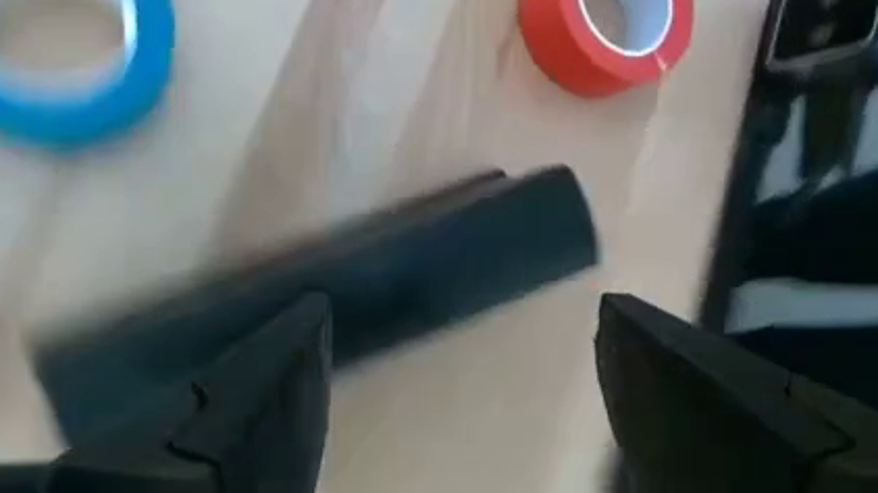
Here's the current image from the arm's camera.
Which way, and how far, should the hand shift sideways to be centered on the black stapler seen at x=348, y=283?

2.3 centimeters to the left or so.

What's the camera depth reading for the black stapler seen at x=348, y=283?

17.2 centimeters.

To get my fingers lined up with the blue tape seen at x=40, y=19, which way and how far do I move sideways?

11.2 centimeters to the left.

Which vertical way does the arm shift, in its camera's picture, to aim straight at the blue tape seen at x=40, y=19?

Needs to go up.

